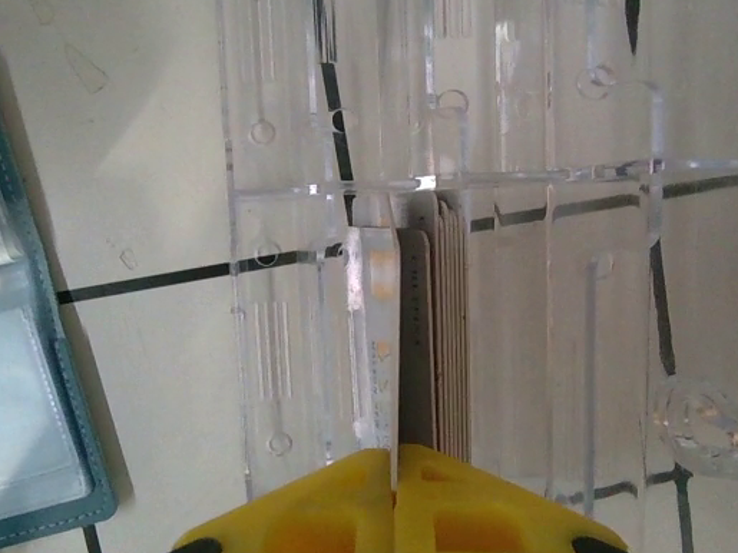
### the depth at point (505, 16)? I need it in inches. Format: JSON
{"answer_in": 6.9}

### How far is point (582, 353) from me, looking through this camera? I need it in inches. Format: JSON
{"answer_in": 7.5}

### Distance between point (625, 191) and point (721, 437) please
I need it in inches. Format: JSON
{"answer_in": 3.8}

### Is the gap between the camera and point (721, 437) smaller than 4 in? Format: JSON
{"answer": false}

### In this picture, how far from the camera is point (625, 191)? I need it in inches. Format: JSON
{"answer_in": 7.3}

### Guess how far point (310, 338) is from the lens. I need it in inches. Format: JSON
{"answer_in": 7.1}

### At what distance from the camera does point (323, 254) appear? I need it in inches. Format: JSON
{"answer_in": 7.0}

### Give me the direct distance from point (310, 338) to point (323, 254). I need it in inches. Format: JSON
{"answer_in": 1.1}

